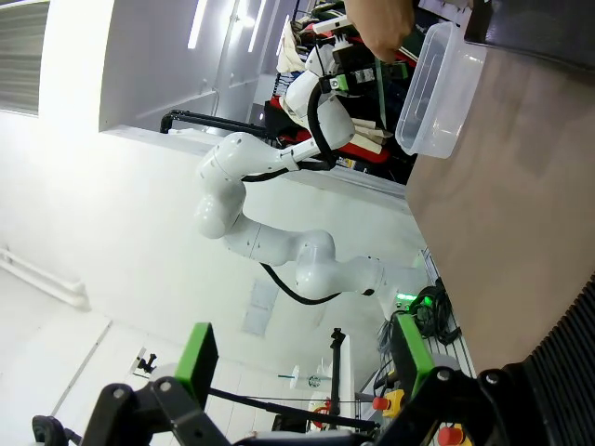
How far away does the box at x=437, y=93 sit from the point where this was shot in cm?
~62 centimetres

